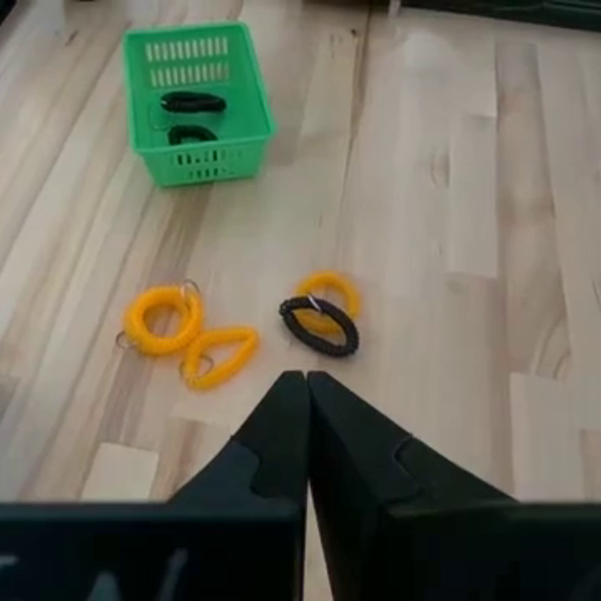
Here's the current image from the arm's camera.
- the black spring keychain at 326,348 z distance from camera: 38.9 cm
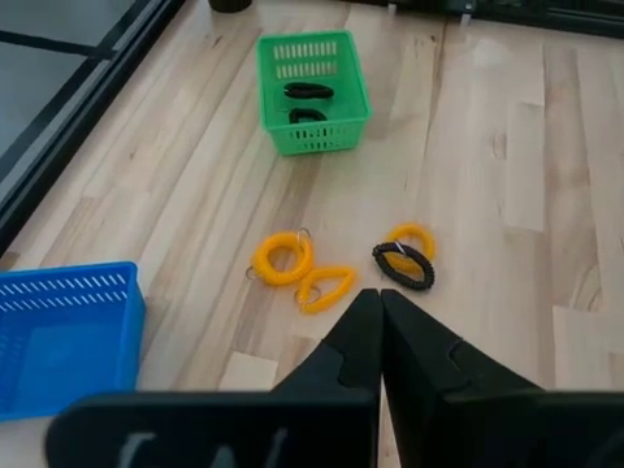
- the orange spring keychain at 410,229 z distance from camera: 42.1 cm
